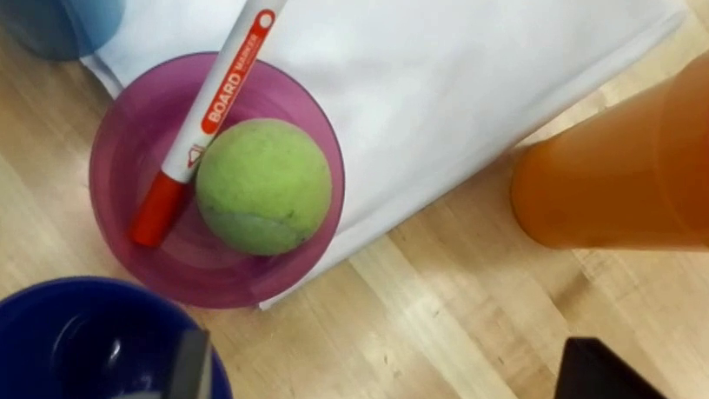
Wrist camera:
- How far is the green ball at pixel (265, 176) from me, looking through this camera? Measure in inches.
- 11.1 inches.
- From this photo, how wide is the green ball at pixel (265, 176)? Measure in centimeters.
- 6.2 centimeters.
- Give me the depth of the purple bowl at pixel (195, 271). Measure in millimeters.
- 313 millimeters.
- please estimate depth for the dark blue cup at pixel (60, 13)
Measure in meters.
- 0.269 meters.
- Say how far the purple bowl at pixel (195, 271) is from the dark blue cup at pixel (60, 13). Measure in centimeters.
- 12.7 centimeters.
